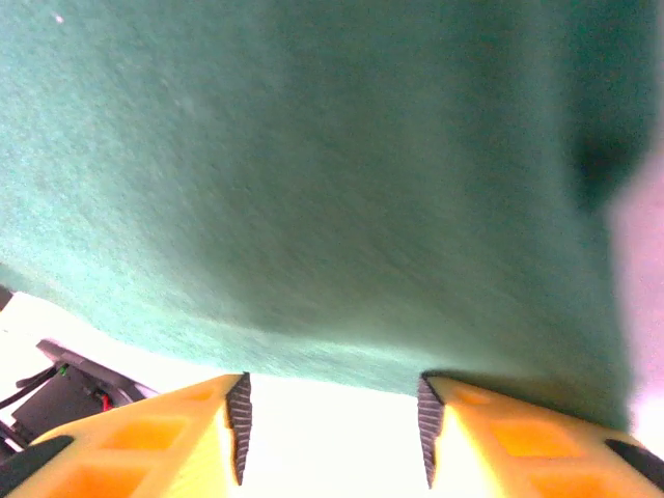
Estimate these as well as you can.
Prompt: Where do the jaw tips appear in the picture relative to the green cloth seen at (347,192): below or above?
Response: below

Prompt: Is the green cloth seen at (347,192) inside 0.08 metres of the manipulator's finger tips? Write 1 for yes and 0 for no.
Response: 1

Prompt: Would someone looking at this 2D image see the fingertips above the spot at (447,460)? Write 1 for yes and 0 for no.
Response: 1

